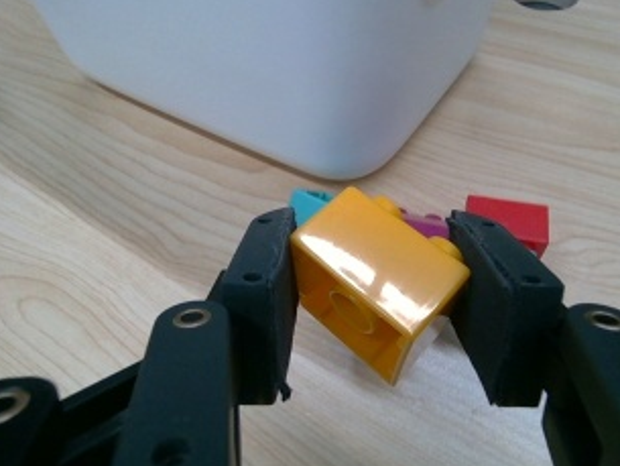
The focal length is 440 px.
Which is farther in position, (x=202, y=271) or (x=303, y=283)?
(x=202, y=271)

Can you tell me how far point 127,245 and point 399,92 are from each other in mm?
150

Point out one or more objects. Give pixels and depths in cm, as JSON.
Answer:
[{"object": "bin", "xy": [263, 70], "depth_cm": 18.3}]

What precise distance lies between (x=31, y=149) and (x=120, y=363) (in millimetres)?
167

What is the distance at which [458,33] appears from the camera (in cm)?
21.6

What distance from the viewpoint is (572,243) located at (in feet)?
0.638

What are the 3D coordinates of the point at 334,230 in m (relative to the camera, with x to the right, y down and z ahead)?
(0.006, 0.000, 0.097)

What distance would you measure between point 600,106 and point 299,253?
0.241 meters

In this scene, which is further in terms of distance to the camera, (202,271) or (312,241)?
(202,271)

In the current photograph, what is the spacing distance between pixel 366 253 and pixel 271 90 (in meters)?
0.120

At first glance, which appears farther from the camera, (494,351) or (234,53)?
(234,53)

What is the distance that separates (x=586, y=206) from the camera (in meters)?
0.206

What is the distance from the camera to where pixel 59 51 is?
1.135 ft

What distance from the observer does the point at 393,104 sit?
192mm

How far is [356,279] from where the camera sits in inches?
3.56

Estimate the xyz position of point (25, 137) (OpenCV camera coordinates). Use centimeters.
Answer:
(-17.9, -6.0, 28.7)

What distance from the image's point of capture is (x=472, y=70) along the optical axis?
0.914 ft

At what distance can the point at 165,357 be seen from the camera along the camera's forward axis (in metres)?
0.063
